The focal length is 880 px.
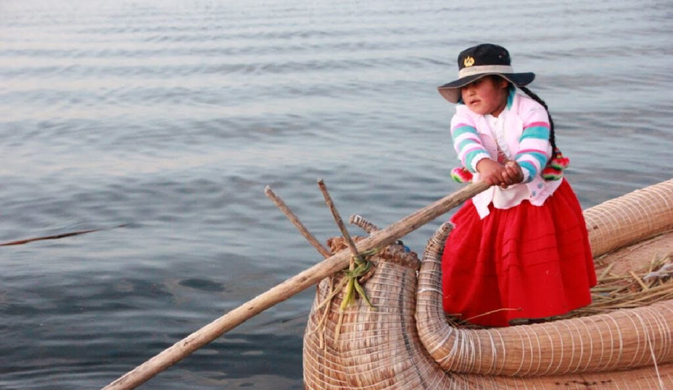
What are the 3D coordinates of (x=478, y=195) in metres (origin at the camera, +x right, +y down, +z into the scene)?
(0.63, 0.00, 3.92)

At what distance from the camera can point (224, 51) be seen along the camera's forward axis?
57.3 feet

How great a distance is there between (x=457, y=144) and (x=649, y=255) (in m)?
1.70

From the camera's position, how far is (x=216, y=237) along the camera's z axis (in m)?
7.74

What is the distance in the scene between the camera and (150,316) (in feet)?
20.4

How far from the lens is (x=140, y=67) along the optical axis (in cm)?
1597

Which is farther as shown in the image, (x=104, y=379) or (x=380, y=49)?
(x=380, y=49)

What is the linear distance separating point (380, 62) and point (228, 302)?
10.1 metres

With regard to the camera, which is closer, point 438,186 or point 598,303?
point 598,303

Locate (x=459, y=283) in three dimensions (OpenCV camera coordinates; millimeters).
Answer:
(555, 398, 3945)

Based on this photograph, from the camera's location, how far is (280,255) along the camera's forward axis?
7246 millimetres

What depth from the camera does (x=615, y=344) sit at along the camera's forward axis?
3543 millimetres

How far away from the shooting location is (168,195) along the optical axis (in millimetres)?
8961

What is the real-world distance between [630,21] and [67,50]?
13000 millimetres

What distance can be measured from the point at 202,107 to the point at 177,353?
10138mm

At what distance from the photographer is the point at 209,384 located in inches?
208

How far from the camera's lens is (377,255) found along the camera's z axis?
343 centimetres

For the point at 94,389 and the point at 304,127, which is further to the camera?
the point at 304,127

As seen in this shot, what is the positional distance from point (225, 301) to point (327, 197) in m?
3.52

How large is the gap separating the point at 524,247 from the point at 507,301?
25cm

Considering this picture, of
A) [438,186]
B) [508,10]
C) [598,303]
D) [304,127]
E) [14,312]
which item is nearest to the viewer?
[598,303]

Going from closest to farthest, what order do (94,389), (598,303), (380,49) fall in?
(598,303)
(94,389)
(380,49)

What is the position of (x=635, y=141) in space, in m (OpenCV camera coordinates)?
(3.60, -0.64, 10.53)
